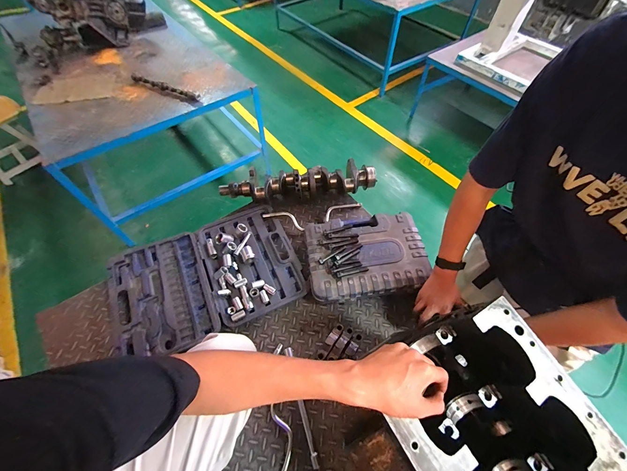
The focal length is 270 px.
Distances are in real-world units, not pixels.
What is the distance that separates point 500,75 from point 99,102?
2.431m

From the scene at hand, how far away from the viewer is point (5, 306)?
4.909 feet

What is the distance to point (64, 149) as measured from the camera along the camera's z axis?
1.222 m

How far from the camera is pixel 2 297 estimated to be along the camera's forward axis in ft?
4.946

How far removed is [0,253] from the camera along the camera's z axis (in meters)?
1.549

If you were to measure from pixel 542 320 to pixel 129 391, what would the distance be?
743 millimetres

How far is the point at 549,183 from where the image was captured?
0.532 meters

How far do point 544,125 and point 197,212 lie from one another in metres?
1.833

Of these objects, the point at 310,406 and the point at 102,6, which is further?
the point at 102,6

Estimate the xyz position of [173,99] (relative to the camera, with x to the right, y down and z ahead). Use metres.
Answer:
(-0.726, -0.704, 1.404)

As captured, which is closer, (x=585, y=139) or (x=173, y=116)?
(x=585, y=139)

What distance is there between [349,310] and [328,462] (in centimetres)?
37.3

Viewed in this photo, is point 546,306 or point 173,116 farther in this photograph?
point 173,116

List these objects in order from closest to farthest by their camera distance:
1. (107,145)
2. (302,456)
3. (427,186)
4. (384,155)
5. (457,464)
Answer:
(457,464) → (302,456) → (107,145) → (427,186) → (384,155)

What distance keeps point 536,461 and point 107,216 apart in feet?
6.133

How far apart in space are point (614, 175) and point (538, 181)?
0.384 ft

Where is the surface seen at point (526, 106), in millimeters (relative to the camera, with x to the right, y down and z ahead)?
(393, -239, 502)

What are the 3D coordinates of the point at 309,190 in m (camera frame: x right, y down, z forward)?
(-0.013, -0.169, 1.013)

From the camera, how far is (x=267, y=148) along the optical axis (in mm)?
1811

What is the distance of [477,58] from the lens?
1.921 meters

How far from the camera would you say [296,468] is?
0.637m

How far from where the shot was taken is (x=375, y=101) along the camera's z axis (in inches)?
102.41

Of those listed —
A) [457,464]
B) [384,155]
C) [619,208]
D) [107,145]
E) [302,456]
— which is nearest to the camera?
[457,464]
